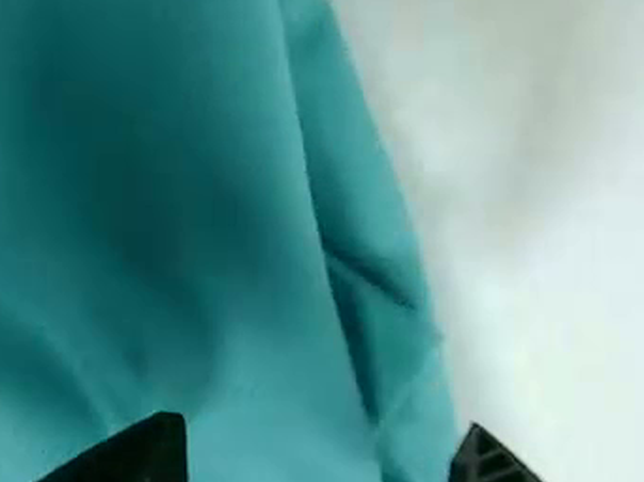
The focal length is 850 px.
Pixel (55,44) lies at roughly 12.4 centimeters from the camera.
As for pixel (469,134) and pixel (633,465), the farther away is pixel (633,465).
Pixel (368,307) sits 14.8 centimeters from the camera.
